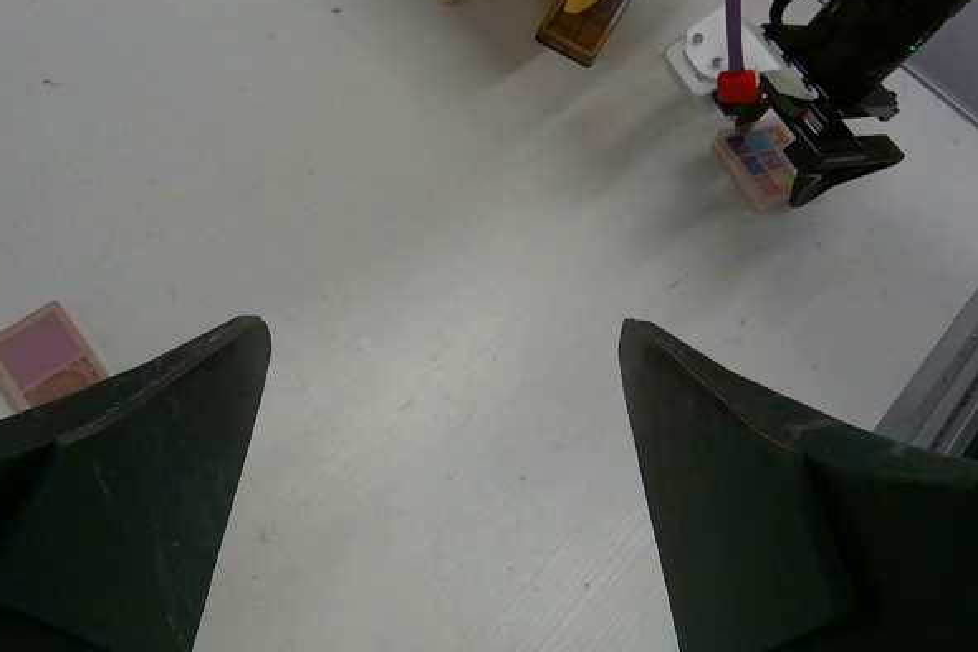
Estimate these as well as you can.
tool tip to the pink palette at <42, 354>, distance please
Use cm.
30.6 centimetres
